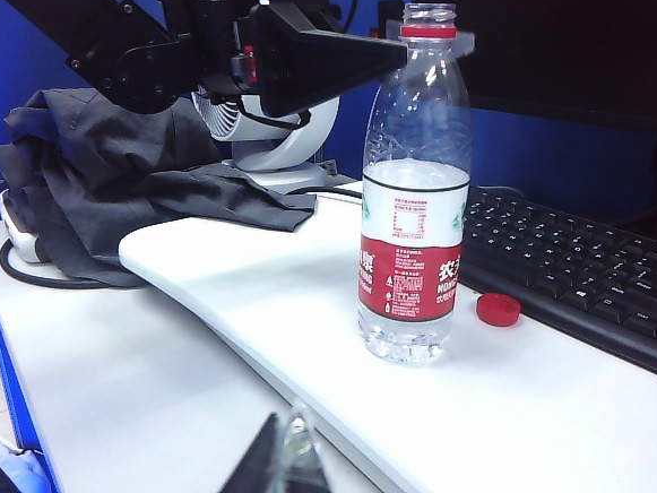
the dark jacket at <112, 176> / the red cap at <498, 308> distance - 43 centimeters
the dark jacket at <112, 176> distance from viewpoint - 58 centimeters
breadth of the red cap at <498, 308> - 3 centimeters
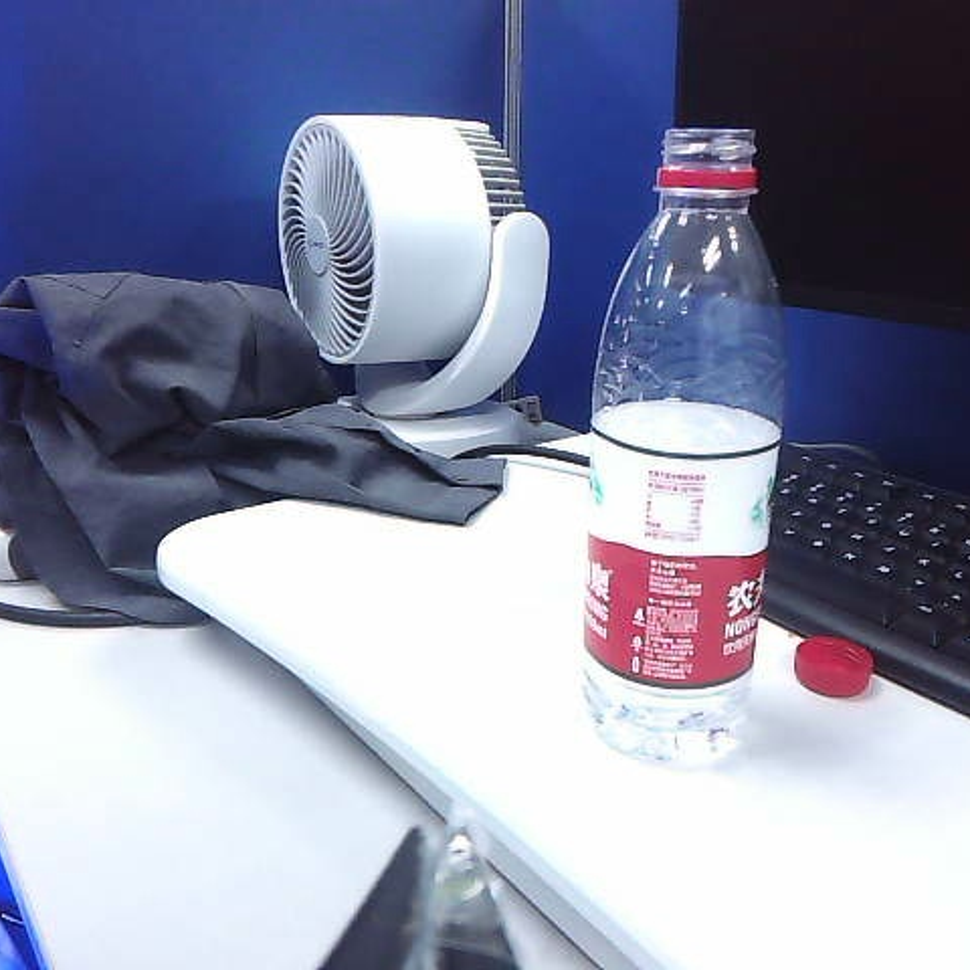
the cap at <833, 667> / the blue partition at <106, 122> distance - 68 centimeters
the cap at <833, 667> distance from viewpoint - 40 centimeters
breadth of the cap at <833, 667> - 3 centimeters
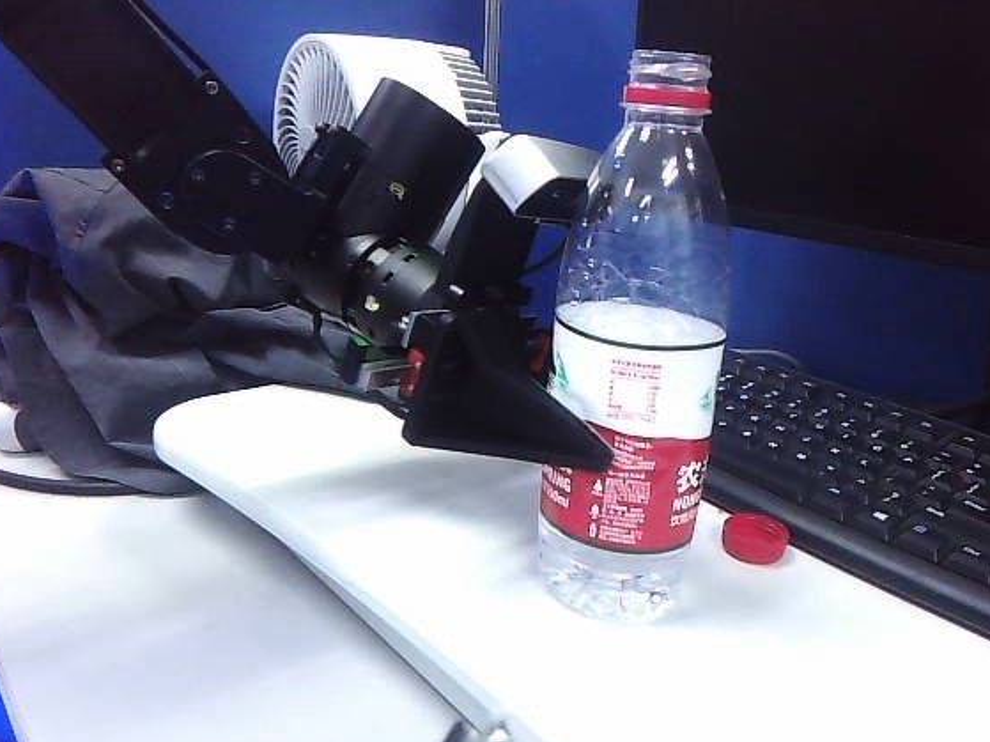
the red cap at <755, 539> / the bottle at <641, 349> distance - 15 centimeters
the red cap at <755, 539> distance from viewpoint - 40 centimeters
